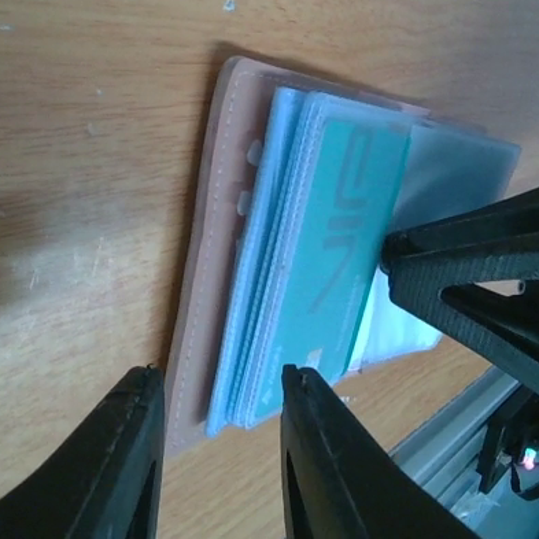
Q1. Distance of the pinkish outer cover at pixel (195, 294) from the gripper fingertips? Answer in m.
A1. From the end effector fingertips to the pinkish outer cover at pixel (195, 294) it is 0.041 m.

